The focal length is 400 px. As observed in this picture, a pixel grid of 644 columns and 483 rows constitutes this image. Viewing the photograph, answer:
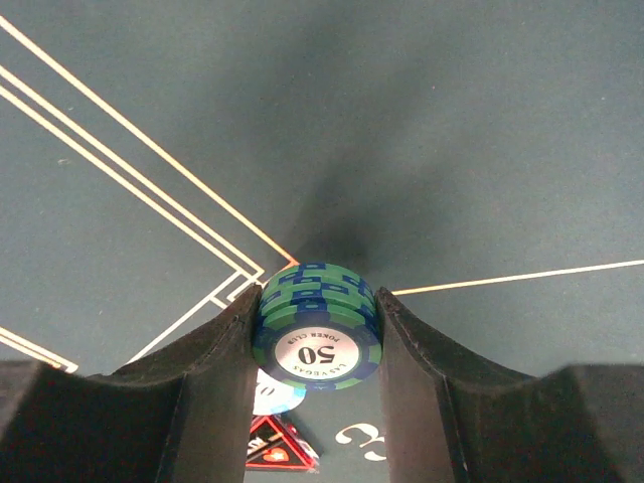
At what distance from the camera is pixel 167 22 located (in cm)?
11.1

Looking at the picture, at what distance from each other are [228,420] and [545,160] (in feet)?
0.43

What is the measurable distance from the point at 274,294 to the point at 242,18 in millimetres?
81

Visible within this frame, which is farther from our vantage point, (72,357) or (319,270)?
(72,357)

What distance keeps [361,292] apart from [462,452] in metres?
0.07

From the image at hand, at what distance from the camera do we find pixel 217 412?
8.3 cm

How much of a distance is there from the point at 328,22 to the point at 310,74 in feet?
0.05

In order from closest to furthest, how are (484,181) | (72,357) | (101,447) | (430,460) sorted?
(101,447)
(430,460)
(484,181)
(72,357)

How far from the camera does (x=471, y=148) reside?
0.444 ft

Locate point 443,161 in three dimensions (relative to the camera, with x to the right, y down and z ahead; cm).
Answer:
(4.2, -2.9, 13.8)

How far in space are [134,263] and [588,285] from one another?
193 millimetres

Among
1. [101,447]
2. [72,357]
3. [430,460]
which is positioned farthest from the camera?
[72,357]

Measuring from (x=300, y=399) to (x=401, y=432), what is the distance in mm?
95

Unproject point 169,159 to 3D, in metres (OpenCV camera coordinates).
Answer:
(-0.052, -0.029, 0.134)

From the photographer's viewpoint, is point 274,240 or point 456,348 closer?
point 456,348

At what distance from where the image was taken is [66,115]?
12.5 centimetres

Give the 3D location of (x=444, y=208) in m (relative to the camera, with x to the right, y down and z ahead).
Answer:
(0.046, -0.014, 0.148)

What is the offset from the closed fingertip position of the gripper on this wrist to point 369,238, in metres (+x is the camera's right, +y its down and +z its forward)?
(0.020, -0.022, 0.006)

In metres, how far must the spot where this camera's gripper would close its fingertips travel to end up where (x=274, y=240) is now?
0.03

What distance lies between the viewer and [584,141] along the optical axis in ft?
0.44

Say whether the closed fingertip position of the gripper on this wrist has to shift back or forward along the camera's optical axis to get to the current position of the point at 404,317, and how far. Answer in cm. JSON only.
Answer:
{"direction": "back", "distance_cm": 3.7}

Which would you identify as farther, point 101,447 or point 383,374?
point 383,374

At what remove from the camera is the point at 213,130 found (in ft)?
0.42

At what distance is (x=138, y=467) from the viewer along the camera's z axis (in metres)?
0.06

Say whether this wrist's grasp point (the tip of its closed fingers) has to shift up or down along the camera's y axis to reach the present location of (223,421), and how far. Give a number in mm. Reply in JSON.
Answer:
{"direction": "down", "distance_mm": 19}

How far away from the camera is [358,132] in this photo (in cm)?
13.1

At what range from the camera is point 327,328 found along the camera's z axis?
11.4 cm
